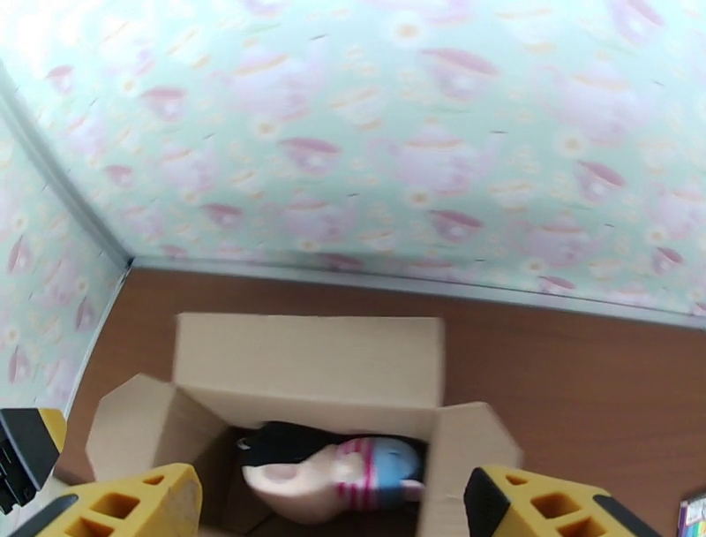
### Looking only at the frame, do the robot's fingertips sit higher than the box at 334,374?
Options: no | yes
no

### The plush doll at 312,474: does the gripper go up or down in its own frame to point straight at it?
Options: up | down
down

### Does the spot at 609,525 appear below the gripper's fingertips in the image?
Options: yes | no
yes

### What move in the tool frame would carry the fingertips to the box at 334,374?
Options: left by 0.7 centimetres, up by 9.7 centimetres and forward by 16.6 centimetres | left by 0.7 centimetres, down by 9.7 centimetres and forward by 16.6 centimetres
left by 0.7 centimetres, down by 9.7 centimetres and forward by 16.6 centimetres

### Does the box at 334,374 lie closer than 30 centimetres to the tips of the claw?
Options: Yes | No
Yes

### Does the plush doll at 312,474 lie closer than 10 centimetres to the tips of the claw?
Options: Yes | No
No

